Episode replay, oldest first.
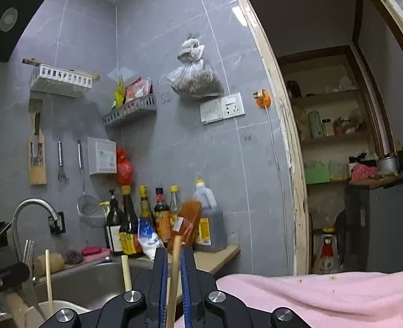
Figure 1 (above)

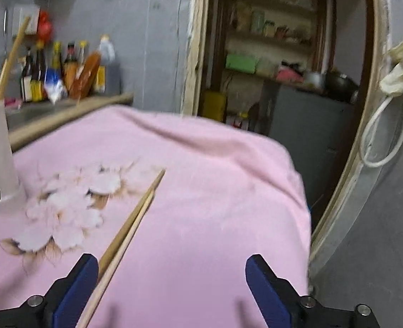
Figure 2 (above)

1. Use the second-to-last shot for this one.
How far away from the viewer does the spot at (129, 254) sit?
Roughly 71.8 centimeters.
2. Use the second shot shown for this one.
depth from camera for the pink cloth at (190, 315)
Roughly 12.8 centimeters.
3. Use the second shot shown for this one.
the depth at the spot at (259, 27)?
Roughly 167.2 centimeters.
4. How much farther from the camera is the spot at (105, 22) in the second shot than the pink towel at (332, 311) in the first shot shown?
47.4 centimeters.
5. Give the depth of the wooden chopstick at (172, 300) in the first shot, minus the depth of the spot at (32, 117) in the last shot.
-55.5 centimeters.
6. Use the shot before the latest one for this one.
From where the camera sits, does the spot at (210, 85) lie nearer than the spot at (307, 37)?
Yes.
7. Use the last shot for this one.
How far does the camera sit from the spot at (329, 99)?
Roughly 99.8 centimeters.
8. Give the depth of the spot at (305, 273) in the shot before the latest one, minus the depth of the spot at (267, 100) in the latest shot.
-62.5 centimeters.
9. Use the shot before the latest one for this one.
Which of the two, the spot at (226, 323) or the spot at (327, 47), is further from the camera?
The spot at (327, 47).
